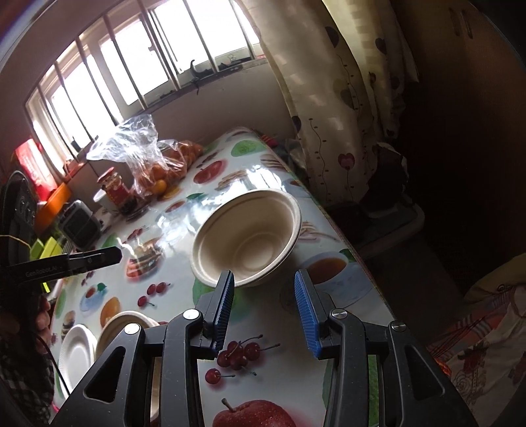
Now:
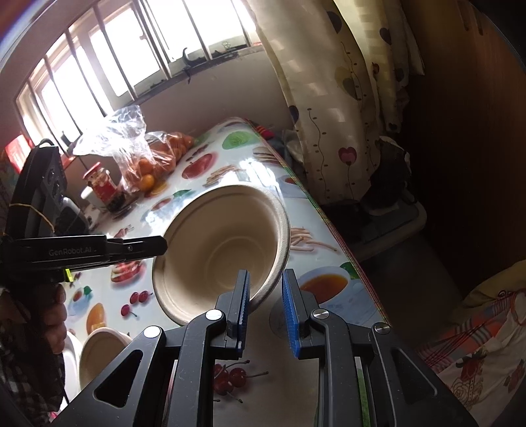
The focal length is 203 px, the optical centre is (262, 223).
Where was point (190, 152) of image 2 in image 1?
[200, 159]
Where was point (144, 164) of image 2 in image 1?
[157, 170]
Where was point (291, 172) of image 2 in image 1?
[296, 177]
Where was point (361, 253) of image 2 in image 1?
[364, 253]
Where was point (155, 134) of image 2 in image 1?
[166, 142]
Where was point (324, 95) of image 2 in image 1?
[324, 106]
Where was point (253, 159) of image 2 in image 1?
[261, 165]
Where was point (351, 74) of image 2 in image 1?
[348, 85]
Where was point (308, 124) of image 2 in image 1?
[309, 133]
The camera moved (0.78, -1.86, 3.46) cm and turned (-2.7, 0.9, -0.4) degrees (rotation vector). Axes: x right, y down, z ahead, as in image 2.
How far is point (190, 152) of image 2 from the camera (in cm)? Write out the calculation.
In image 1: (200, 159)
Lens distortion: too large to triangulate
Depth ~ 50.6 cm
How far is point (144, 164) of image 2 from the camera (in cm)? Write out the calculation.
In image 1: (157, 170)
Lens distortion: too large to triangulate
Depth ~ 40.9 cm
